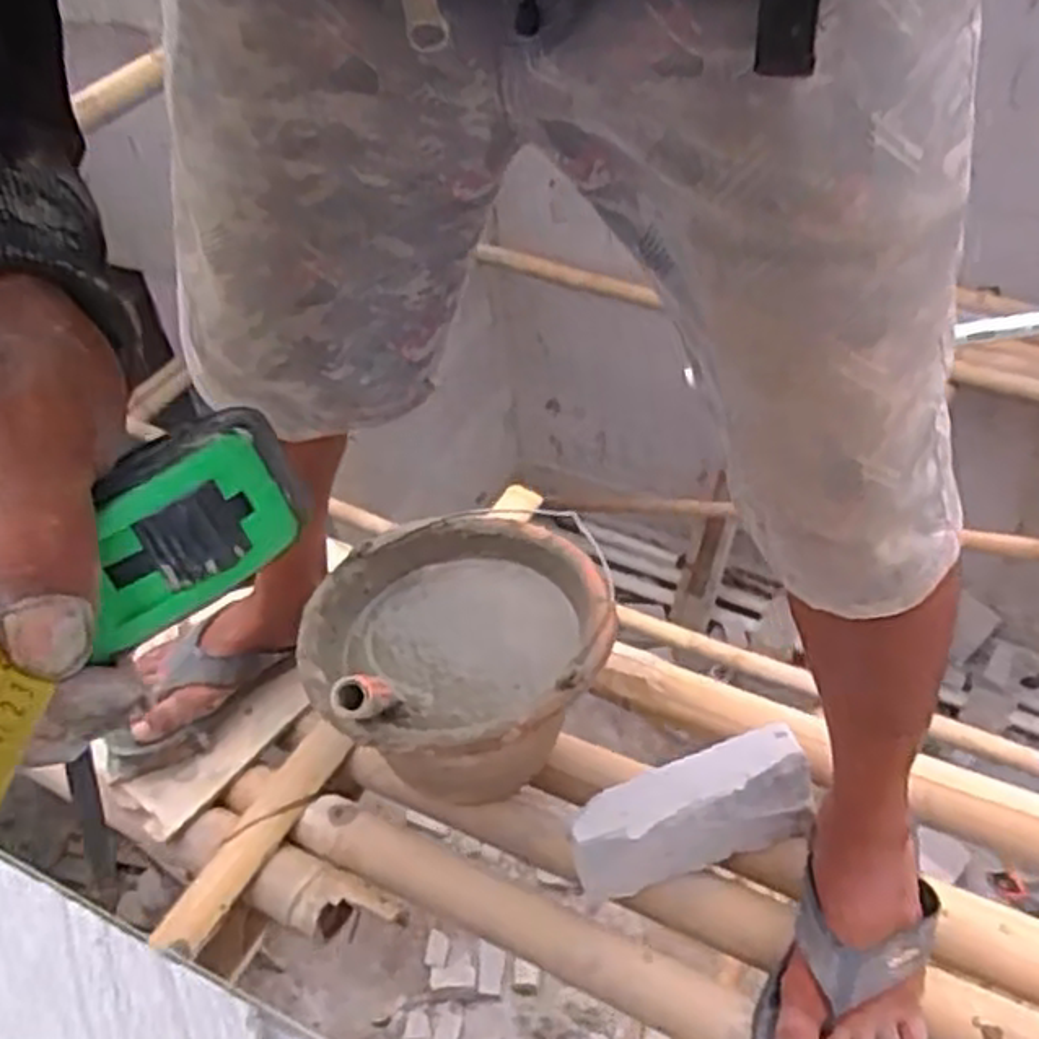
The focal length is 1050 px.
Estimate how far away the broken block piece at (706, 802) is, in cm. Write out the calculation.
Endpoints: (572, 855), (809, 771)
Real span ~ 20.4 cm
Span in pixels = sqrt((809 - 572)**2 + (855 - 771)**2) = 251 px
Depth = focal length * real span / span in pixels = 1050 * 20.4 / 251 = 85.3 cm
